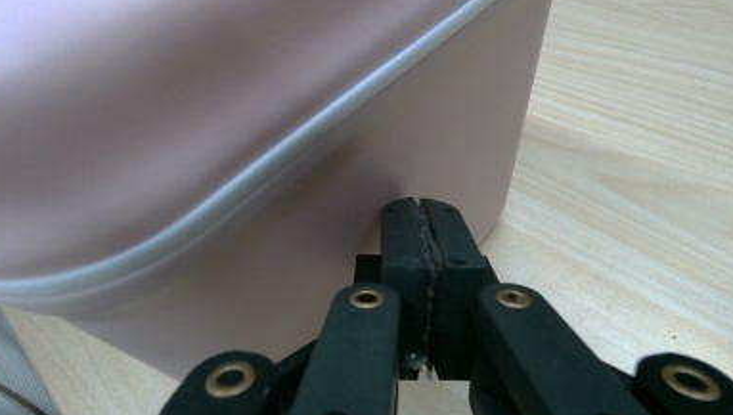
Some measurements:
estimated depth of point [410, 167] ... 0.099 m
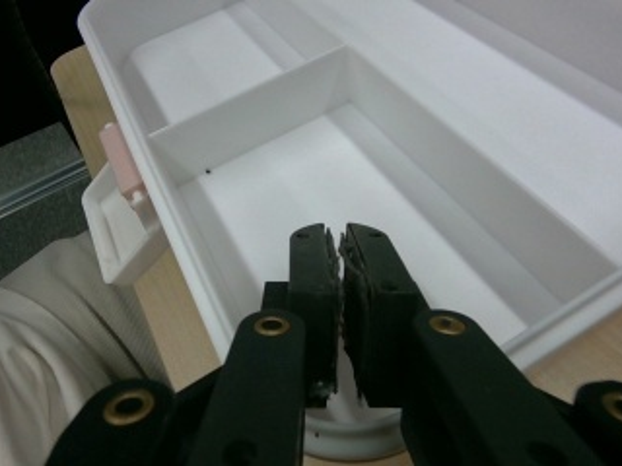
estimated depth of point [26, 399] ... 0.241 m
